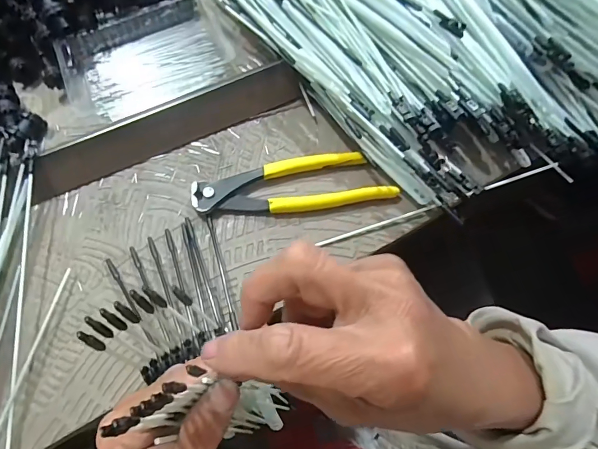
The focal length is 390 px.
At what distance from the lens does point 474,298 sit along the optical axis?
1.671ft

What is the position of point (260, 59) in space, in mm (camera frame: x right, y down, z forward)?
(-39, -166, 385)

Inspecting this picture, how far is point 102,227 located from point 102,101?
130 mm

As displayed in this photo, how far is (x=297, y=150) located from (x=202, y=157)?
86mm

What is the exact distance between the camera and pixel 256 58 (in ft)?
1.262

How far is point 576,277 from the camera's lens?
3.462 feet

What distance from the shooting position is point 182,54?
0.384 meters

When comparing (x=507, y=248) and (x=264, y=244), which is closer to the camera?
(x=264, y=244)

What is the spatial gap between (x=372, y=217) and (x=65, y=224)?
26.3 centimetres

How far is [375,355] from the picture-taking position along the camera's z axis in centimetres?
13.7

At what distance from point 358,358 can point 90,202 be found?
0.289 meters

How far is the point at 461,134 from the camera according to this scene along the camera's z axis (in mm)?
353

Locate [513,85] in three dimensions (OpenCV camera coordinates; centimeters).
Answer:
(17.1, -11.2, 31.7)

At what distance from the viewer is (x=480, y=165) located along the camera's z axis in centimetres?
35.0

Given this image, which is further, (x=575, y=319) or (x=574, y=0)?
(x=575, y=319)

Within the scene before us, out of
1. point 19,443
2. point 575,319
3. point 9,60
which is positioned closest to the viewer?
point 19,443

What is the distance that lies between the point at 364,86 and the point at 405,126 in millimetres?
48

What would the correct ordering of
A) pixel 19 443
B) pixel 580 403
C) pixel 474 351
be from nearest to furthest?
pixel 474 351, pixel 580 403, pixel 19 443

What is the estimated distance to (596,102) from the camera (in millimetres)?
337

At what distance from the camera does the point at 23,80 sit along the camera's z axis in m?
0.365

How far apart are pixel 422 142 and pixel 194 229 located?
0.653ft

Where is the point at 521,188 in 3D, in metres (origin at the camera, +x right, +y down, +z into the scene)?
(0.609, -0.102, 1.098)

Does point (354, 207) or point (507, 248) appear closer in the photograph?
point (354, 207)
